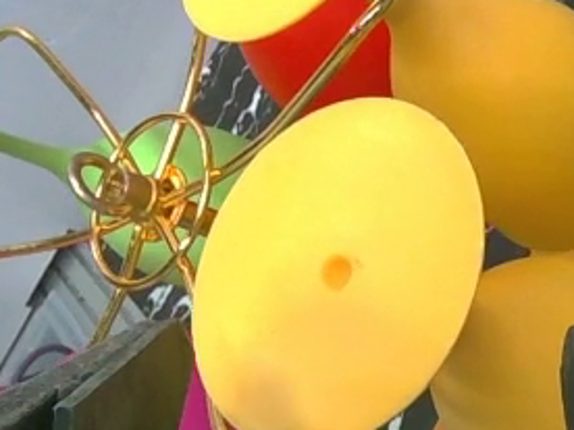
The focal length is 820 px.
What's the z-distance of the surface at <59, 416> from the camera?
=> Looking through the camera, the surface at <59, 416> is about 0.100m away.
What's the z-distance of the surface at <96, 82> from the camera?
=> Looking through the camera, the surface at <96, 82> is about 0.828m away.
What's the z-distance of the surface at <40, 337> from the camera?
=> Looking through the camera, the surface at <40, 337> is about 0.891m away.
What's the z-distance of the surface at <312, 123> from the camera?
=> Looking through the camera, the surface at <312, 123> is about 0.184m away.
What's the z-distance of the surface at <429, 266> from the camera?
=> Looking through the camera, the surface at <429, 266> is about 0.150m away.
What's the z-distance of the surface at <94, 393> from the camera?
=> Looking through the camera, the surface at <94, 393> is about 0.109m away.
